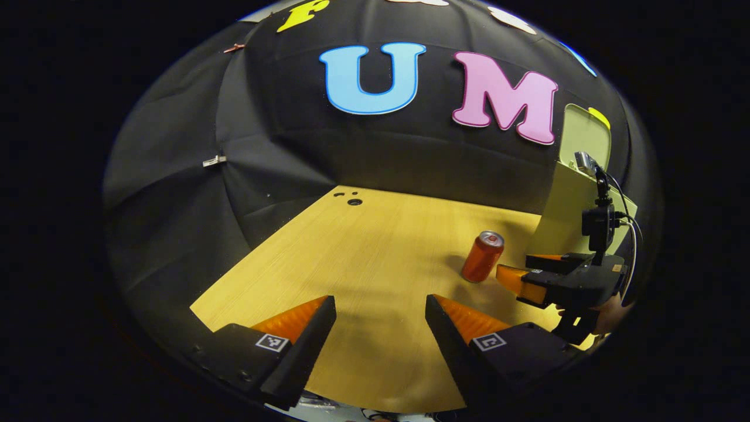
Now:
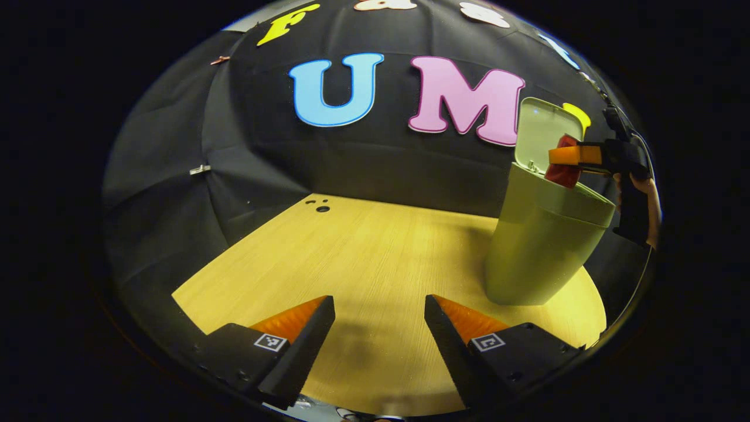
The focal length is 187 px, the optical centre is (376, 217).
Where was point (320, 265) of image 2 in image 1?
[370, 265]
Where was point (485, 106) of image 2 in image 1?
[525, 105]
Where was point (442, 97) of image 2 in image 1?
[485, 93]
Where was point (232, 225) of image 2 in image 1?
[250, 221]
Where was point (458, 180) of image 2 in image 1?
[496, 175]
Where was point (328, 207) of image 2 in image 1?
[359, 200]
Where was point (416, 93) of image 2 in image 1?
[461, 87]
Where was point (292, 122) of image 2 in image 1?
[322, 109]
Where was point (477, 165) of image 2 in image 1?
[514, 161]
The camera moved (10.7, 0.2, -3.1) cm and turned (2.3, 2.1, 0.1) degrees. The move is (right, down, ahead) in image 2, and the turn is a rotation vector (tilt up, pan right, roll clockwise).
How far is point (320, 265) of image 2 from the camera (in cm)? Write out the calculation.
Same point in image 1: (370, 265)
Lens distortion: too large to triangulate
Estimated depth ≈ 42.5 cm
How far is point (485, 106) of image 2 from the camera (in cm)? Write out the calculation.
Same point in image 1: (525, 105)
Lens distortion: too large to triangulate
Estimated depth ≈ 38.4 cm
